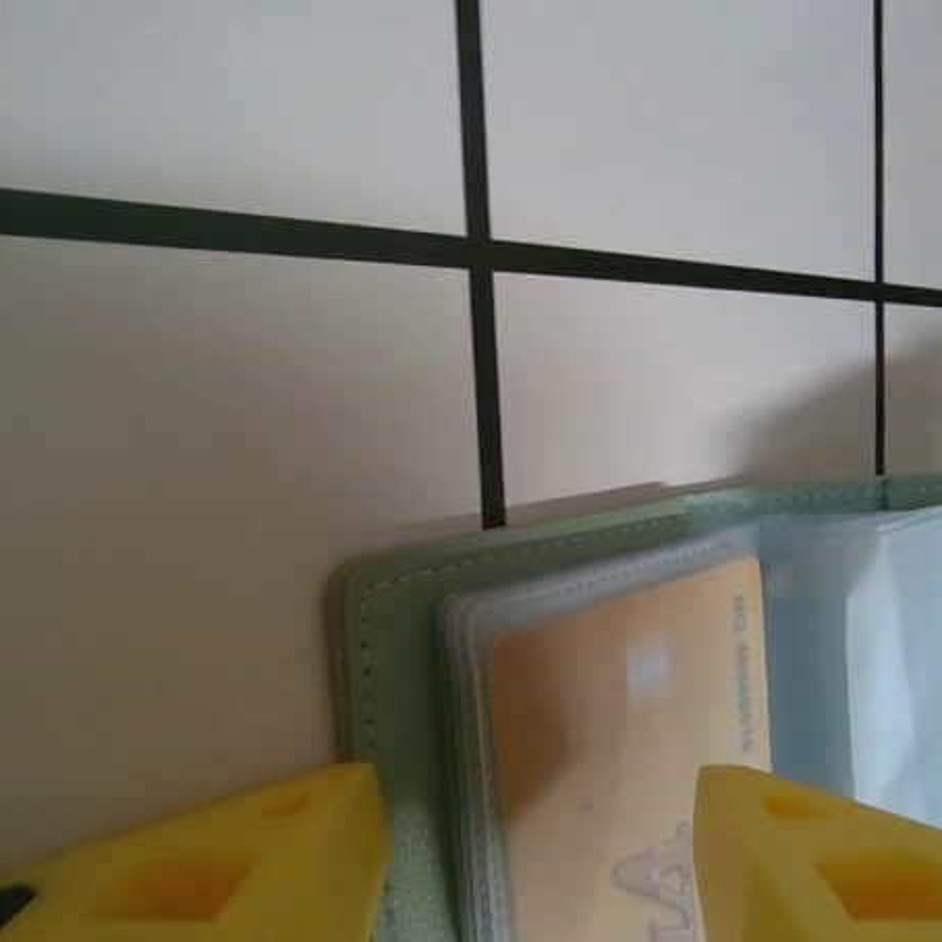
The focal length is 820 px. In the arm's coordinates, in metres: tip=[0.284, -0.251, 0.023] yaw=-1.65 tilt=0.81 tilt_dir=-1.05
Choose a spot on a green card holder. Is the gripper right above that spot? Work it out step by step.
Green card holder: at (386, 596)
Going straight down, the gripper lands at: (514, 792)
Gap right in the image ≈ -0.013 m
Gap up in the image ≈ 0.023 m
Image right, in the arm's axes = (cos(yaw), sin(yaw)) = (cos(-1.65), sin(-1.65)) = (-0.079, -0.997)
Image up, in the arm's axes = (-sin(yaw), cos(yaw)) = (0.997, -0.079)
Move = gap right × image right + gap up × image up = -0.013 × (-0.079, -0.997) + 0.023 × (0.997, -0.079) = (0.024, 0.011) m
New position = tip + move = (0.284, -0.251) + (0.024, 0.011) = (0.308, -0.240) m
Distance to move = √(0.024² + 0.011²) = 0.026 m
Lined up (within 0.02 m)? 0.026 ≥ 0.02, so no
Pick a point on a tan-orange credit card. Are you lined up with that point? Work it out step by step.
Tan-orange credit card: at (640, 689)
Going straight down, the gripper lands at: (514, 792)
Gap right in the image ≈ 0.021 m
Gap up in the image ≈ 0.008 m
Image right, in the arm's axes = (cos(yaw), sin(yaw)) = (cos(-1.65), sin(-1.65)) = (-0.079, -0.997)
Image up, in the arm's axes = (-sin(yaw), cos(yaw)) = (0.997, -0.079)
Move = gap right × image right + gap up × image up = 0.021 × (-0.079, -0.997) + 0.008 × (0.997, -0.079) = (0.006, -0.022) m
New position = tip + move = (0.284, -0.251) + (0.006, -0.022) = (0.290, -0.273) m
Distance to move = √(0.006² + (-0.022)²) = 0.023 m
Lined up (within 0.02 m)? 0.023 ≥ 0.02, so no
